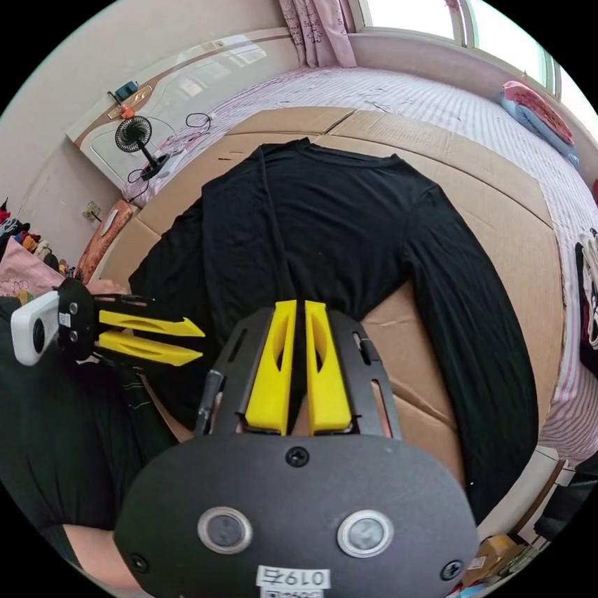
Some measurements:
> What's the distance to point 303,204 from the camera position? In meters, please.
0.42
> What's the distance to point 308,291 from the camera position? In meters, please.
0.33
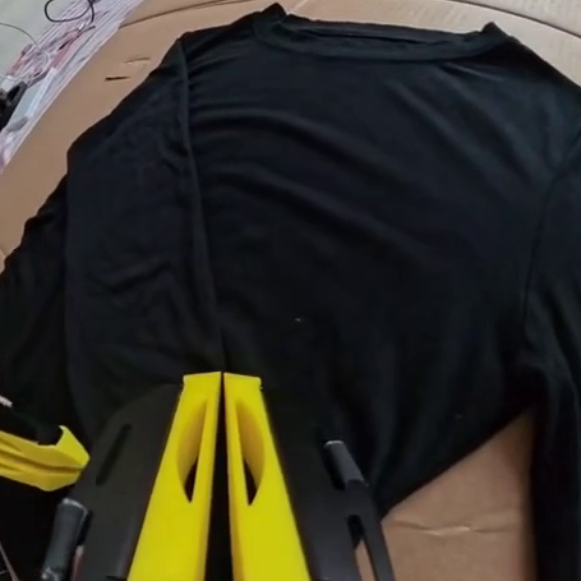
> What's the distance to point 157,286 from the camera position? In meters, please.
0.31
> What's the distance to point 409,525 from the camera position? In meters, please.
0.18
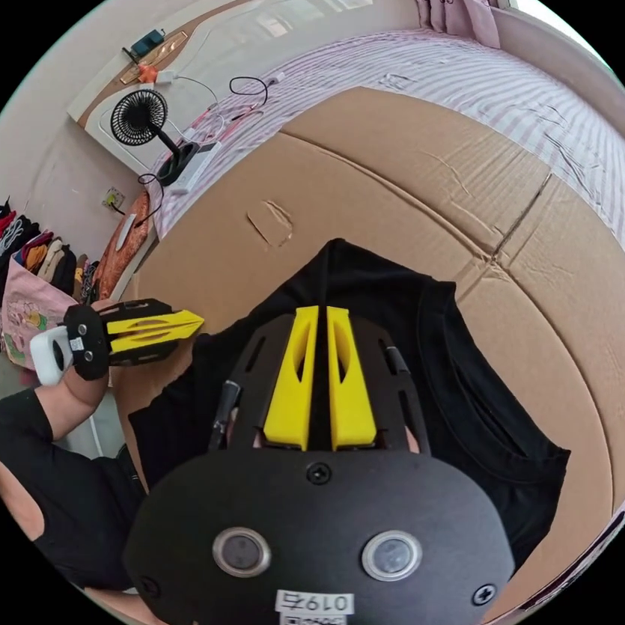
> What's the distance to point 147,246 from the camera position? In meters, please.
0.73
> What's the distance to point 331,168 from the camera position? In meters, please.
0.35
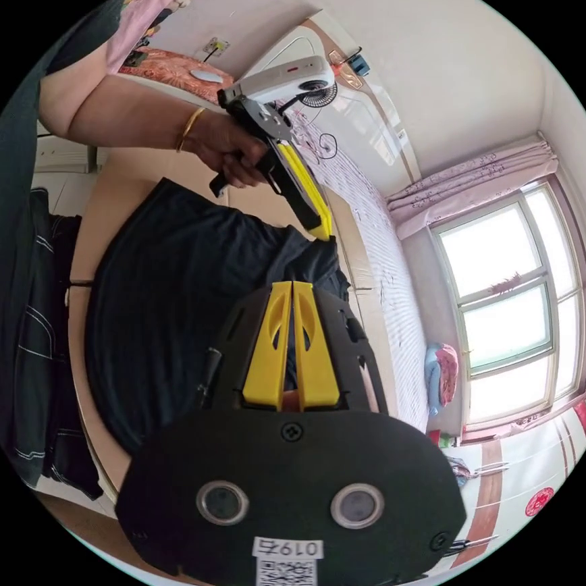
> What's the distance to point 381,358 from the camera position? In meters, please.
0.90
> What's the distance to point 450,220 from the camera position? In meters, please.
2.27
